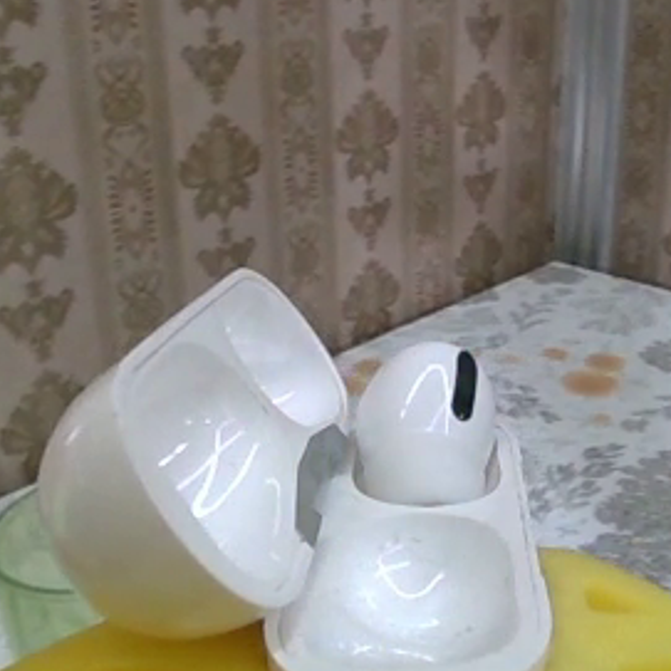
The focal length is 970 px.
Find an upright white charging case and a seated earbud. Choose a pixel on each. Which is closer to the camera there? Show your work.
Upright white charging case: at (412, 654), depth ≈ 6.7 cm
Seated earbud: at (419, 419), depth ≈ 9.5 cm
Comparison: 6.7 < 9.5
Closer: upright white charging case
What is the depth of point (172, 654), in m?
0.07
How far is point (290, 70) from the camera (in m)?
0.68
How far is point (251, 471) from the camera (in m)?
0.08
